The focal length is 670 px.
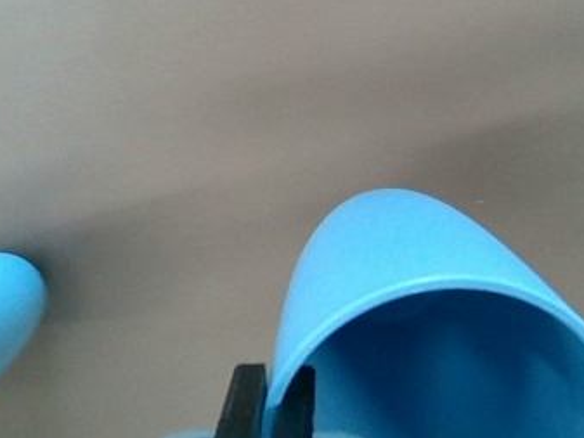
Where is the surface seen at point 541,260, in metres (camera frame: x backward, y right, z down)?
(-0.446, 0.167, 0.028)

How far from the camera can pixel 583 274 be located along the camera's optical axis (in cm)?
45.1

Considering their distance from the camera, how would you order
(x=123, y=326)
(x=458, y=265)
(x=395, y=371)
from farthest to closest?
(x=123, y=326) → (x=395, y=371) → (x=458, y=265)

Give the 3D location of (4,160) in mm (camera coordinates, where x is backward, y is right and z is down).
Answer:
(-405, -171, -36)

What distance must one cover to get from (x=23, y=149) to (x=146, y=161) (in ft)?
0.24

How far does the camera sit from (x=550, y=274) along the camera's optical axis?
0.45 metres

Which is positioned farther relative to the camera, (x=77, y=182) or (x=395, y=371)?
(x=77, y=182)

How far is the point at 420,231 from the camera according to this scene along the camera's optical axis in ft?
0.55

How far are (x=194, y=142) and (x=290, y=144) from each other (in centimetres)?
5.8

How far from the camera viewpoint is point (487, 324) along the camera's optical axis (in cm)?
22.0

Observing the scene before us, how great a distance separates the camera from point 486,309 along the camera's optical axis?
0.22 m

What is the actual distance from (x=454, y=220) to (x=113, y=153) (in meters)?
0.27

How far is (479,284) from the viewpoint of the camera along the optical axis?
128 mm

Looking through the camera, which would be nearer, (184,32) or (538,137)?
(184,32)

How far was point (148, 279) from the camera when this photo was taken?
43.6 centimetres

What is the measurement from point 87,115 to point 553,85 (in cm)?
28.4

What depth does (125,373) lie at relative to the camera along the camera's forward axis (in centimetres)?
45.9

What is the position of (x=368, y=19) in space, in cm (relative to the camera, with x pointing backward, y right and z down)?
(-38.5, 4.5, -11.7)

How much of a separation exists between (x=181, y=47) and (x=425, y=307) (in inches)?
8.68

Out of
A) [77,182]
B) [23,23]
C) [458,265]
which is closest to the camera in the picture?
[458,265]

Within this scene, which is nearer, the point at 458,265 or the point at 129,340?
the point at 458,265

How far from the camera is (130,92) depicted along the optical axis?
0.39 metres

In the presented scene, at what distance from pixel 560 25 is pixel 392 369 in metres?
0.26
